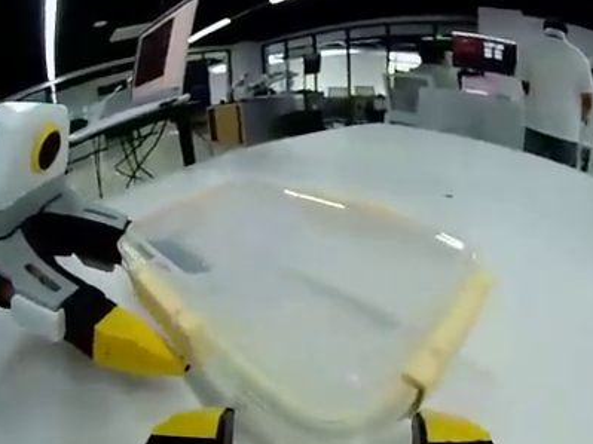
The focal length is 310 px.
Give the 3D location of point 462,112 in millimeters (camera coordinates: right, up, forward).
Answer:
(645, 465, 1085)

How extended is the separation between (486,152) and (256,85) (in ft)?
16.892

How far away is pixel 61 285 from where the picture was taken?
0.400ft

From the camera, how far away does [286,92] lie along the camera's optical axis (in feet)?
16.624

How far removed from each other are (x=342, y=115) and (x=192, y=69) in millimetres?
2960

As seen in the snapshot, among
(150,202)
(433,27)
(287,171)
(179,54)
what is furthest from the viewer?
(433,27)

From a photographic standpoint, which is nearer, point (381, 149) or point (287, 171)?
point (287, 171)

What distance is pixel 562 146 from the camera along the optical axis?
154.1 cm

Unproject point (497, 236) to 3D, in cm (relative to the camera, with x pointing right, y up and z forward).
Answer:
(20.2, -0.8, 27.5)

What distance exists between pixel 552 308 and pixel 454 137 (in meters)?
0.775

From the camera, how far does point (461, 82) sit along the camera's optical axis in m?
2.561

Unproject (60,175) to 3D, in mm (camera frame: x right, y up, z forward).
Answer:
(-155, 38, 165)

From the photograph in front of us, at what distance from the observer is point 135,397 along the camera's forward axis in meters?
0.140

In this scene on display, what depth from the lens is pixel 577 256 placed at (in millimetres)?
231

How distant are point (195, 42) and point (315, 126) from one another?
3.453 metres

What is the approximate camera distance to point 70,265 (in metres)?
0.295

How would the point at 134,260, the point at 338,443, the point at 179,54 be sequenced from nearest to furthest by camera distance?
the point at 338,443
the point at 134,260
the point at 179,54

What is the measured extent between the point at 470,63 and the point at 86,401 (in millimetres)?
3265

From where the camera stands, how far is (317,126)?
15.933 ft

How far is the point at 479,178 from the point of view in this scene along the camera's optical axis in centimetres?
45.5

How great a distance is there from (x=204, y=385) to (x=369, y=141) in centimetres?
68.0

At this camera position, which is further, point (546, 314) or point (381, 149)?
point (381, 149)

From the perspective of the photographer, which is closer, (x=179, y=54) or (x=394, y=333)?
(x=394, y=333)
